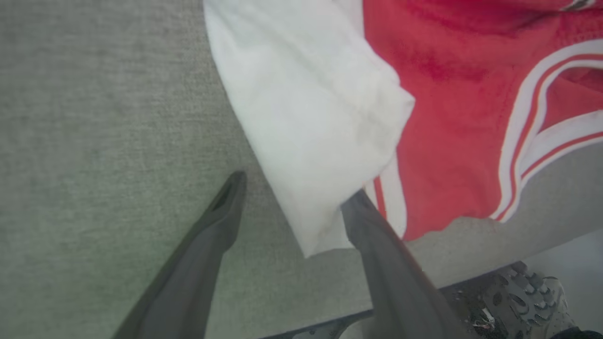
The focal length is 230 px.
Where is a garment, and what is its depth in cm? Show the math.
Pixel: (321, 101)
Opposite edges: (247, 138), (392, 68)
Span in pixels = sqrt((392 - 247)^2 + (138 - 68)^2) = 161 px
Physical span ≈ 6.6 cm
Distance from the camera = focal length * physical span / span in pixels = 230 * 6.6 / 161 = 9.4 cm
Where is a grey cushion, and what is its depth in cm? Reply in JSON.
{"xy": [124, 146], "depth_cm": 8.7}
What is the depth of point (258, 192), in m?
0.101
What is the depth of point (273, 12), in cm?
8.0
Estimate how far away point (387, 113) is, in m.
0.094
